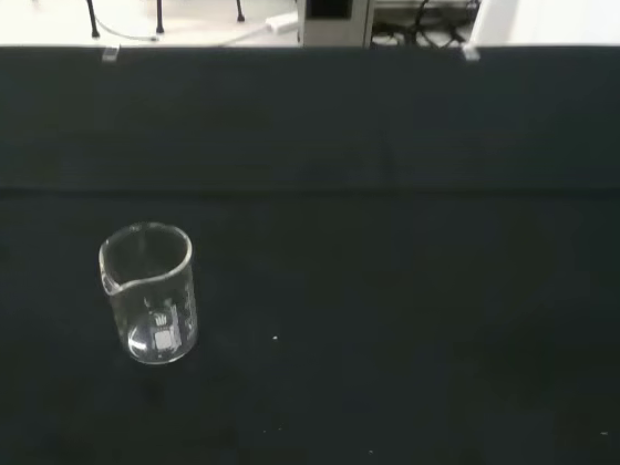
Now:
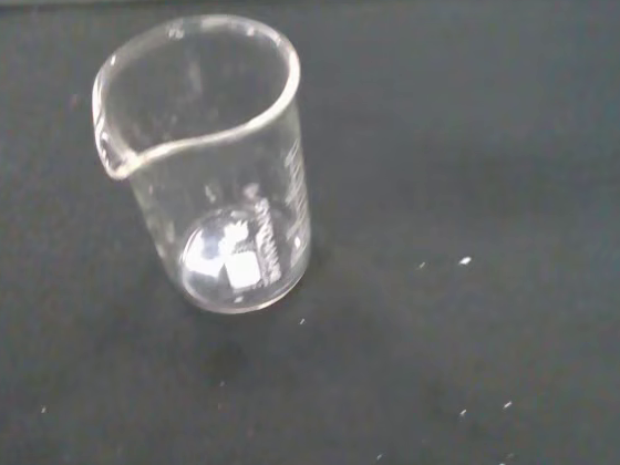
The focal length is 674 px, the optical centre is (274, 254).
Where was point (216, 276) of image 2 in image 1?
[148, 344]
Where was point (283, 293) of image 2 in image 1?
[183, 354]
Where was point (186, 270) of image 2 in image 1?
[132, 341]
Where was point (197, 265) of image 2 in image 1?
[138, 338]
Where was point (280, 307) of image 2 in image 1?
[181, 360]
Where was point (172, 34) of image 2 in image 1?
[133, 229]
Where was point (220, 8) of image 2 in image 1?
[150, 195]
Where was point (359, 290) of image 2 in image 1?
[222, 352]
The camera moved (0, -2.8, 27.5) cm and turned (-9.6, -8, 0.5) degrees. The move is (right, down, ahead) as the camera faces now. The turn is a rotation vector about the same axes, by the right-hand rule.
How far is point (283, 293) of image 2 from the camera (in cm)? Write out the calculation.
In image 1: (183, 354)
Lens distortion: small
Without the rotation = (183, 354) rotated by (9.6, 8, -0.5) degrees = (279, 240)
Disparity in y = 240 - 293 = -53 px
Pixels from centre = 240 - 254 = -14 px
Depth = (focal length × move down - pixels from centre × move ahead) / disparity = (674 × (-2.8) - (-14) × 27.5) / (-53) = (-1887.2 - (-385)) / (-53) = -1502.2 / (-53) = 28.3 cm
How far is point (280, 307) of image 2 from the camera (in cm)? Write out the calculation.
In image 1: (181, 360)
Lens distortion: small
Without the rotation = (181, 360) rotated by (9.6, 8, -0.5) degrees = (277, 246)
Disparity in y = 246 - 307 = -61 px
Pixels from centre = 246 - 254 = -8 px
Depth = (focal length × move down - pixels from centre × move ahead) / disparity = (674 × (-2.8) - (-8) × 27.5) / (-61) = (-1887.2 - (-220)) / (-61) = -1667.2 / (-61) = 27.3 cm
